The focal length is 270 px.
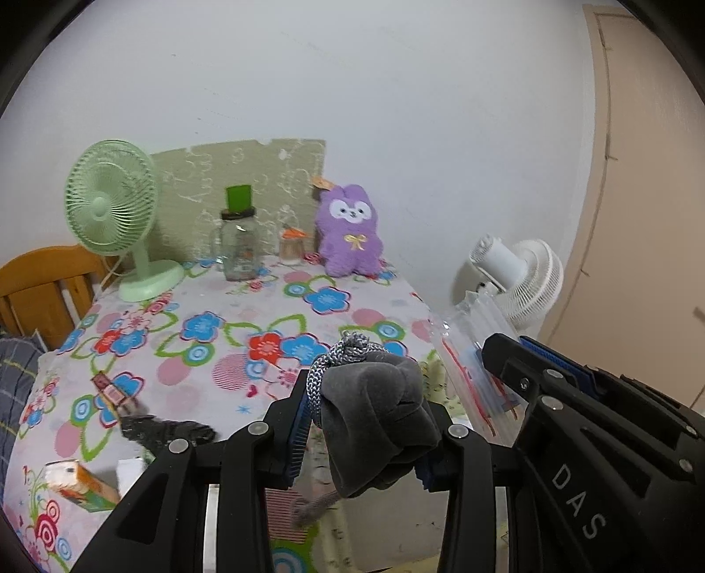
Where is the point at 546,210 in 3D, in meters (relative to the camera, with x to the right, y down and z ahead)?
(0.712, -0.363, 0.783)

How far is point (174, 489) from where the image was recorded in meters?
0.04

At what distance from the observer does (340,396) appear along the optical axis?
2.88 inches

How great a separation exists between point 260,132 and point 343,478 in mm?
638

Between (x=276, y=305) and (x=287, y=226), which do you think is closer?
(x=276, y=305)

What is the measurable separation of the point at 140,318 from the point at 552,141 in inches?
50.06

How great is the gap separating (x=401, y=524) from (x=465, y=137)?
2.687 ft

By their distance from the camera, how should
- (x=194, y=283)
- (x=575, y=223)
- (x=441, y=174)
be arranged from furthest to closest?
(x=575, y=223) → (x=441, y=174) → (x=194, y=283)

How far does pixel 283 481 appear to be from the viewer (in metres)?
0.06

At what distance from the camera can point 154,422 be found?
0.636ft

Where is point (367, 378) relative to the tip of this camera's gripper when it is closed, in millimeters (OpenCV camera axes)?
(4, -15, -57)

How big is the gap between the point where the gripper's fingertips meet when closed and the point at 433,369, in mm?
107

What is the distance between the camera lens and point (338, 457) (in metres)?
0.07

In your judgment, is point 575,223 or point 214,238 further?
point 575,223

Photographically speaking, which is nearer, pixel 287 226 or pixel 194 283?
pixel 194 283

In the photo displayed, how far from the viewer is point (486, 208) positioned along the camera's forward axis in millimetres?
729

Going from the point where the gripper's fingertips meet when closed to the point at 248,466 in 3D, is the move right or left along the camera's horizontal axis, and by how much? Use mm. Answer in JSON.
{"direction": "left", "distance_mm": 27}

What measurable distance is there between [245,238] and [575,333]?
49.33 inches

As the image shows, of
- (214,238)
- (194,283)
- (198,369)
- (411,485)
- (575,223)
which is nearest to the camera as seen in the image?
(411,485)

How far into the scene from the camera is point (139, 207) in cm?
32.0

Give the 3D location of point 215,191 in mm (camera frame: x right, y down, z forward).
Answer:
(-324, -268, 525)

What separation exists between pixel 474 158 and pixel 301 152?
476mm

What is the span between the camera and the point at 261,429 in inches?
2.79

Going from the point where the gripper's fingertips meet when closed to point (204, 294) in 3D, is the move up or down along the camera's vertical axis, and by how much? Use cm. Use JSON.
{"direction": "up", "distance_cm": 6.1}

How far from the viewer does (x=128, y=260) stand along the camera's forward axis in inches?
20.60

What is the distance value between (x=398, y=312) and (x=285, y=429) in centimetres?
40.0

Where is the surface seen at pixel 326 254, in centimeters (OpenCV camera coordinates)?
(-6.1, -11.0, 55.4)
